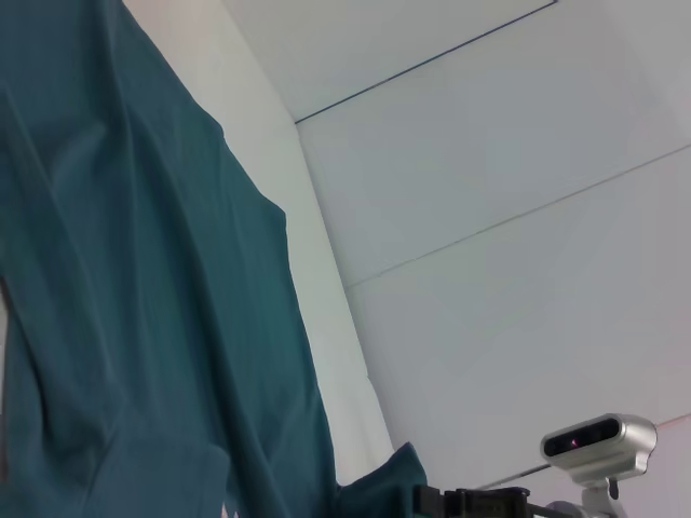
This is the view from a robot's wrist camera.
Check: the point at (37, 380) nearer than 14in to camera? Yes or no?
Yes.
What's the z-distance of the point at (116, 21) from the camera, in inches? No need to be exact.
21in.
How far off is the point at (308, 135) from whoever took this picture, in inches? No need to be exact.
52in.
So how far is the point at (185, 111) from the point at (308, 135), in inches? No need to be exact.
28in.
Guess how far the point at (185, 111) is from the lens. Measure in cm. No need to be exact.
62cm.
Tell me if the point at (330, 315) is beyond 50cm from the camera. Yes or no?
Yes.
